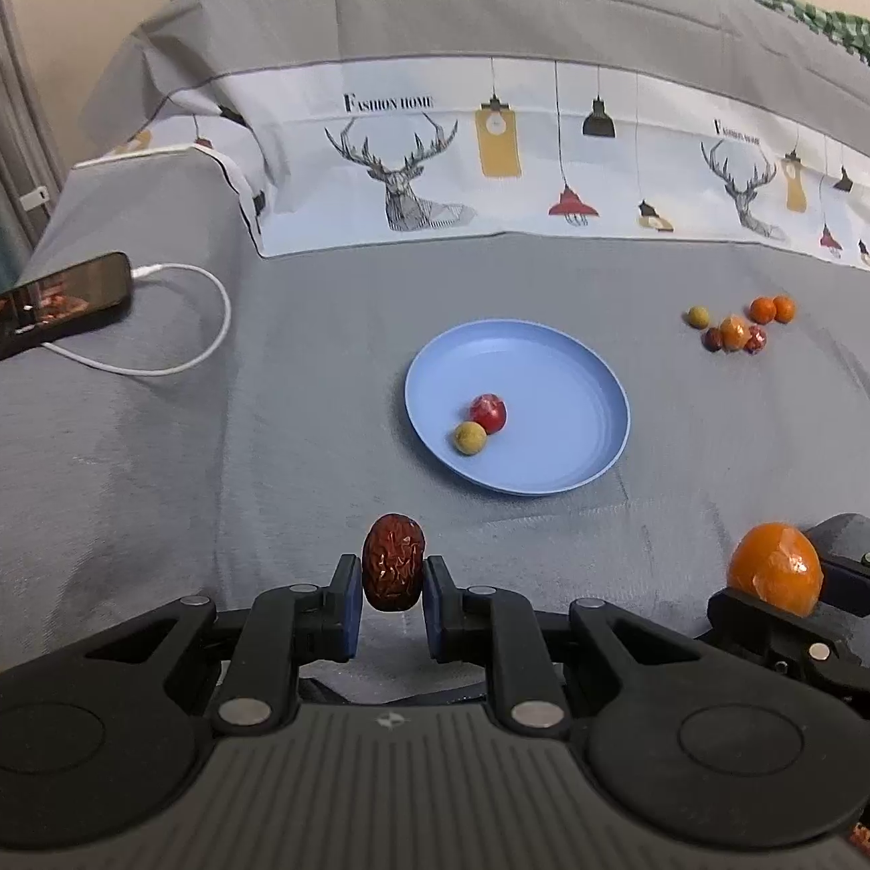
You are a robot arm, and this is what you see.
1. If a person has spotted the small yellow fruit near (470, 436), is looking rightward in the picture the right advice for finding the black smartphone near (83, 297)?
no
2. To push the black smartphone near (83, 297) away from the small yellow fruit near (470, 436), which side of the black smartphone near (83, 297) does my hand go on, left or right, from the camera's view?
right
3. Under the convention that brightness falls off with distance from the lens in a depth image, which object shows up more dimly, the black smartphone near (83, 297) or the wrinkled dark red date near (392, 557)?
the black smartphone
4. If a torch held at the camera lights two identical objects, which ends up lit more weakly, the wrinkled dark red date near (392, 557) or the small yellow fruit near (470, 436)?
the small yellow fruit
